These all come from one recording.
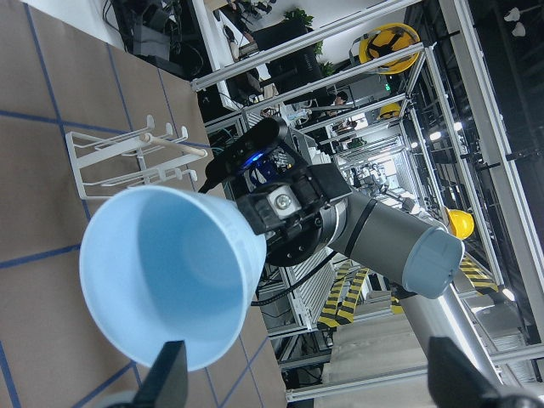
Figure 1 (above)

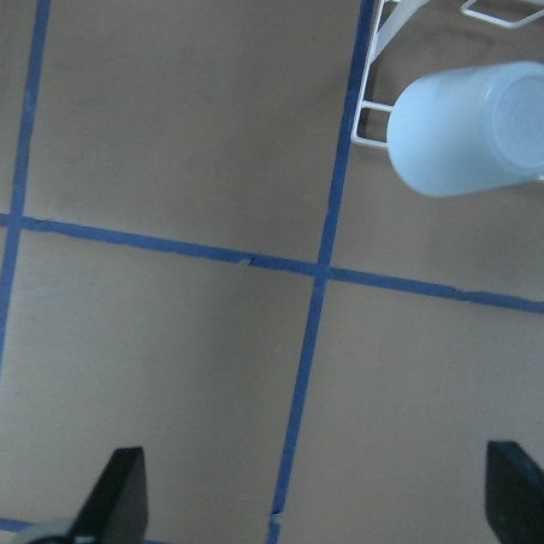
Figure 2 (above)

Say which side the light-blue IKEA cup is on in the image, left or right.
right

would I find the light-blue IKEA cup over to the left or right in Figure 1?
left

